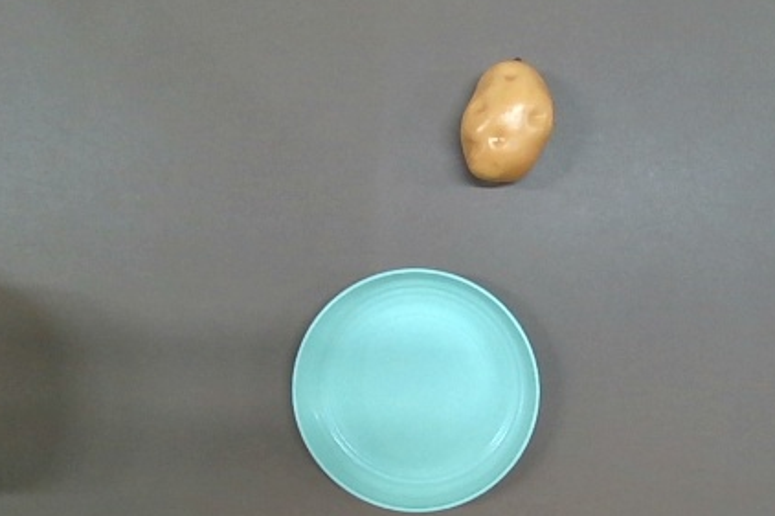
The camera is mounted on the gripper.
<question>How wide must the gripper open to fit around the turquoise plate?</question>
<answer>197 mm</answer>
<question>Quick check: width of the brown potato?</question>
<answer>64 mm</answer>
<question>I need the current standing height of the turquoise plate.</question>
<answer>19 mm</answer>
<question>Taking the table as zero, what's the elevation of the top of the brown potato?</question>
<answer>53 mm</answer>
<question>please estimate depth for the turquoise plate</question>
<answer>583 mm</answer>
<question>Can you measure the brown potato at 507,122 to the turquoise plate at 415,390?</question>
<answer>225 mm</answer>
